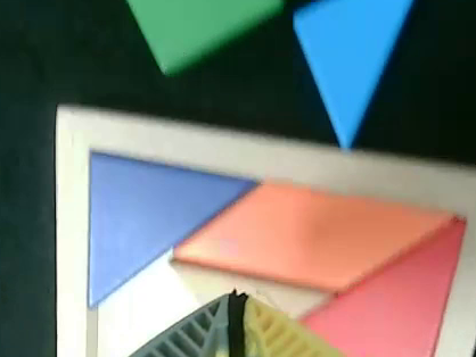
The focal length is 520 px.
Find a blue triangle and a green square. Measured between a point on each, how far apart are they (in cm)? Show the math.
Blue triangle: at (349, 28), depth: about 12.2 cm
Green square: at (189, 8), depth: about 12.6 cm
Offset in the image plane: about 3.9 cm
Depth offset = 12.6 - 12.2 = 0.4 cm
Distance = sqrt(offset in the image plane^2 + depth offset^2) = sqrt(3.9^2 + 0.4^2) = 3.9 cm
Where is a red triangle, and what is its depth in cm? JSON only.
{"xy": [384, 323], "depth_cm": 14.1}
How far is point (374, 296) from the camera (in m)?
0.139
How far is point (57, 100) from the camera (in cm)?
15.0
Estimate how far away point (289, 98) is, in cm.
13.7
